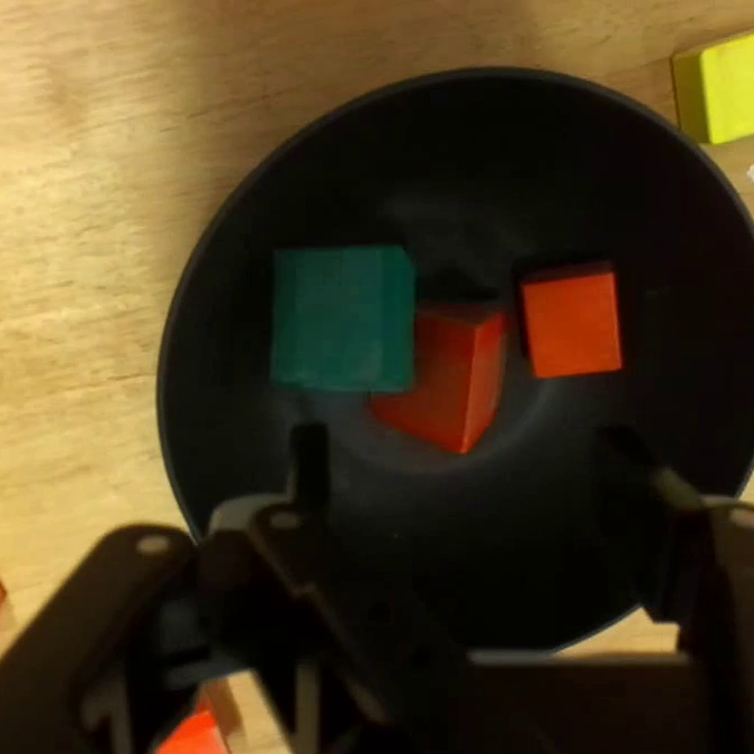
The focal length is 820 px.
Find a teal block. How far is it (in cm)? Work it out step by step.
Pixel: (345, 288)
Endpoints: (341, 389), (344, 248)
Size in the image = √((344 − 341)² + (389 − 248)²) = 141 px
Real size ≈ 4.1 cm
Distance from the camera = focal length × real size ÷ size in the image = 820 × 4.1 ÷ 141 = 23.8 cm
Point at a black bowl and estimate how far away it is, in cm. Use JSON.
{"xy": [504, 169], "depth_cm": 24.9}
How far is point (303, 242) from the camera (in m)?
0.255
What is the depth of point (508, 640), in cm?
25.4
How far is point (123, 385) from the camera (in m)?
0.280
